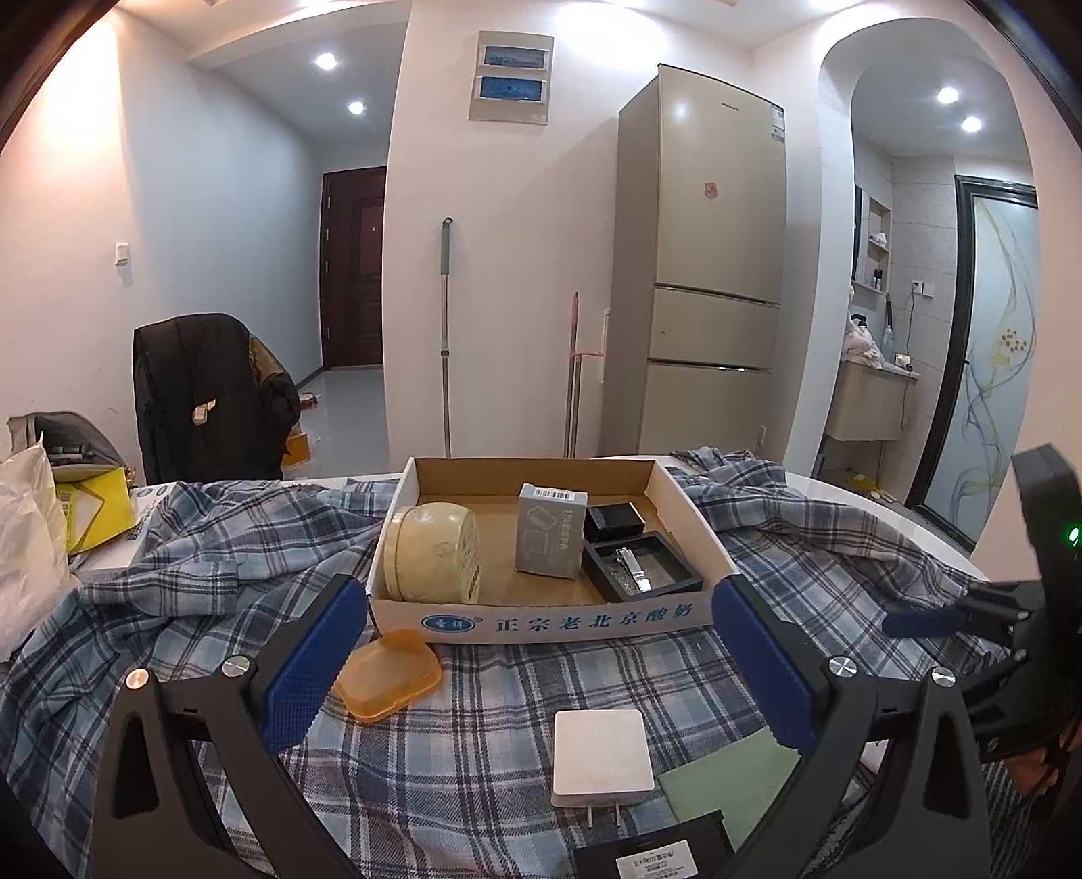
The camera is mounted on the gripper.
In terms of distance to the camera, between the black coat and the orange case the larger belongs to the black coat.
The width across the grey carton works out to 4.7cm.
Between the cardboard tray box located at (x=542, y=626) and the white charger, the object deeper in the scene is the cardboard tray box.
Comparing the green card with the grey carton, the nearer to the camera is the green card.
